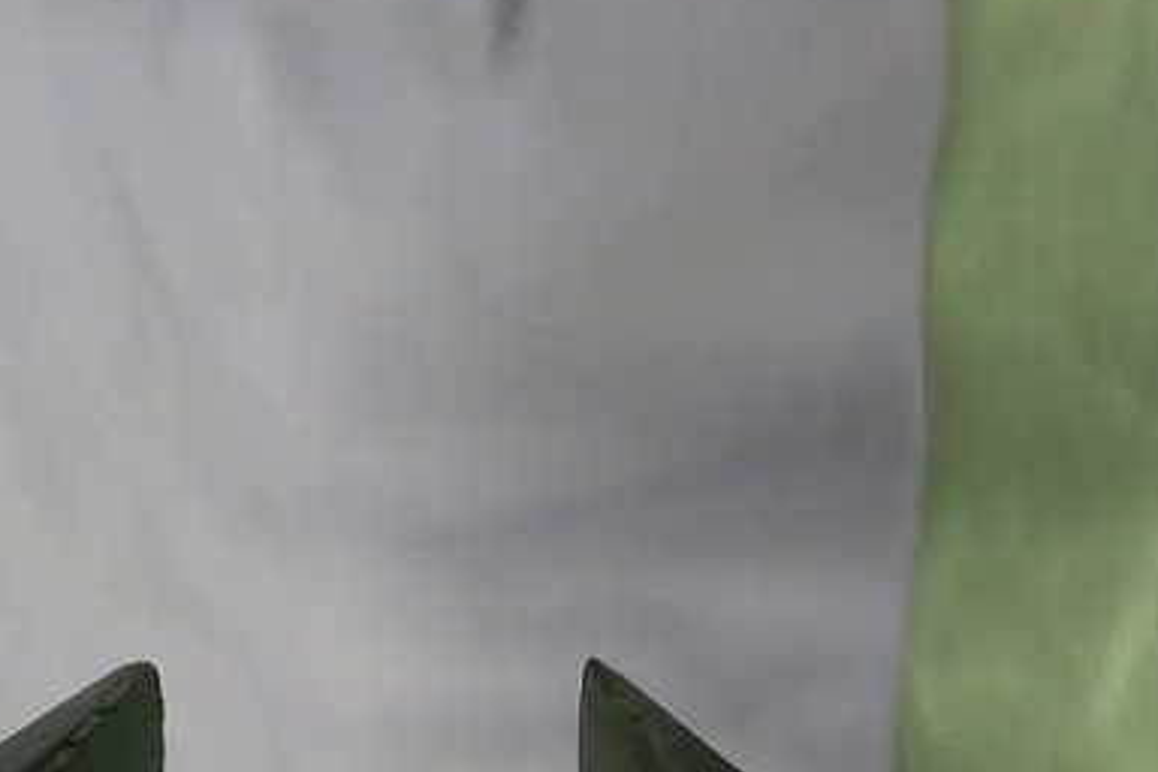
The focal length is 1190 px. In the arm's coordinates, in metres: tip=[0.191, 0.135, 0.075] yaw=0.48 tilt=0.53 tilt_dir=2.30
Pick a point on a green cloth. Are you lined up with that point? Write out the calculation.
Green cloth: pixel (1123, 725)
Where the gripper would land: (435, 524)
Gap right in the picture ≈ 0.122 m
Gap up in the picture ≈ -0.032 m
Picture right, in the arm's axes = (cos(yaw), sin(yaw)) = (cos(0.48), sin(0.48)) = (0.887, 0.462)
Picture up, in the arm's axes = (-sin(yaw), cos(yaw)) = (-0.462, 0.887)
Move = gap right · picture right + gap up · picture up = 0.122 · (0.887, 0.462) + (-0.032) · (-0.462, 0.887) = (0.123, 0.028) m
Goal = tip + move = (0.191, 0.135) + (0.123, 0.028) = (0.314, 0.163) m
Length of the move = √(0.123² + 0.028²) = 0.126 m
Lined up (within 0.02 m)? 0.126 ≥ 0.02, so no
